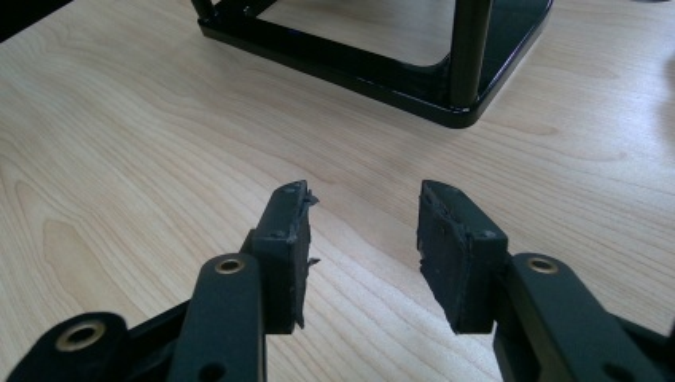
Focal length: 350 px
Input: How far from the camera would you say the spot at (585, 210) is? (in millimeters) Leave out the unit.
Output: 165
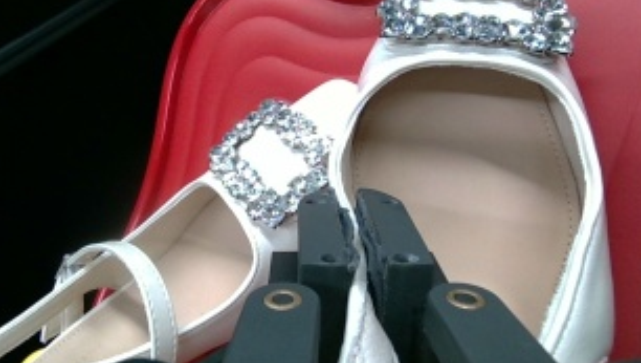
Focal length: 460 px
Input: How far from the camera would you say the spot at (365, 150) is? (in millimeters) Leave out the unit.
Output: 166
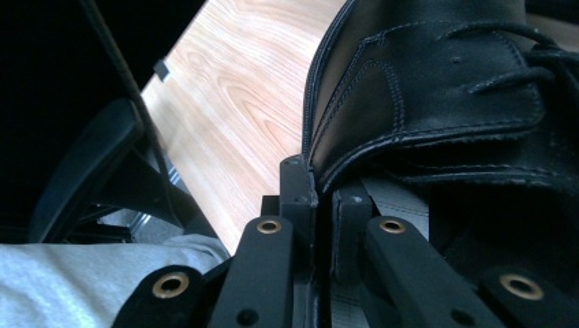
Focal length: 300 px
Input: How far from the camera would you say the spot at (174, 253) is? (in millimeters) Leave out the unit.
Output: 346
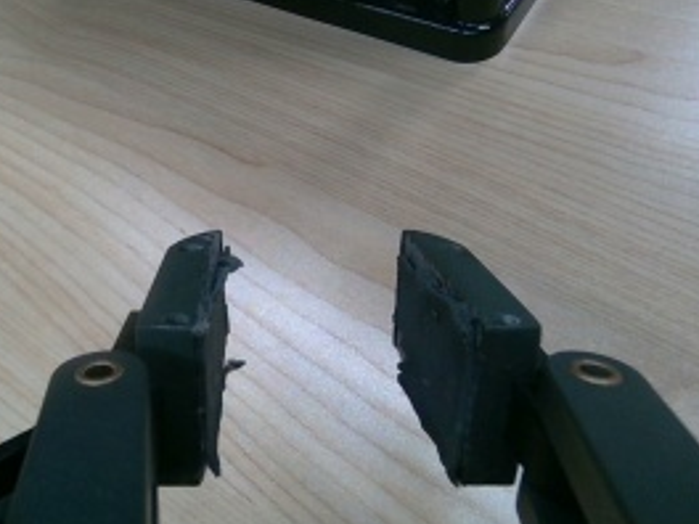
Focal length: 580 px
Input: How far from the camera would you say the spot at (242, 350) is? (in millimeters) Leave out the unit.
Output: 161
